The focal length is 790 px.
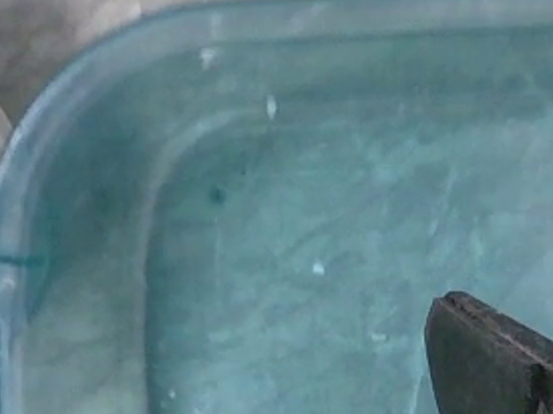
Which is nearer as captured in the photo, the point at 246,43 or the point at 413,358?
the point at 246,43

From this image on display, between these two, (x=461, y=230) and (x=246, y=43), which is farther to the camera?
(x=461, y=230)

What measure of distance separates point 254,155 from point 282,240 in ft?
0.117

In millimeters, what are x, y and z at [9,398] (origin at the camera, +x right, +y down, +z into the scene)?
(-84, 60, 241)

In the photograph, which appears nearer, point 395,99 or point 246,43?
point 246,43

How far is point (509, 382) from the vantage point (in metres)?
0.113

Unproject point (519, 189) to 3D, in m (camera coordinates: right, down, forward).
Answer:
(0.093, -0.007, 0.312)

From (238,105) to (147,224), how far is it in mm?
60

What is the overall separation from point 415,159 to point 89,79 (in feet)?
0.453

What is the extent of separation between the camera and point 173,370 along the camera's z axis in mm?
323

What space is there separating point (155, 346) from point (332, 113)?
0.119 meters

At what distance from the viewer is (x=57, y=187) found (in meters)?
0.247

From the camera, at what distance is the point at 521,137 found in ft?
1.021

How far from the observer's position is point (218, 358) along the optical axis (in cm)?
32.1

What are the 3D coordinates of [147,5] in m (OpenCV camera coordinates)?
(-0.052, -0.081, 0.315)

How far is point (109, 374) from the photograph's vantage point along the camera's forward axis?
324 mm

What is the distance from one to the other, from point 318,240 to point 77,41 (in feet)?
0.415

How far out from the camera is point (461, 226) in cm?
31.4

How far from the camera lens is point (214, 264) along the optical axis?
319 millimetres

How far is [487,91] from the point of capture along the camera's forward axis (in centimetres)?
31.1

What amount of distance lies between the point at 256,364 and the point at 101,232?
83mm
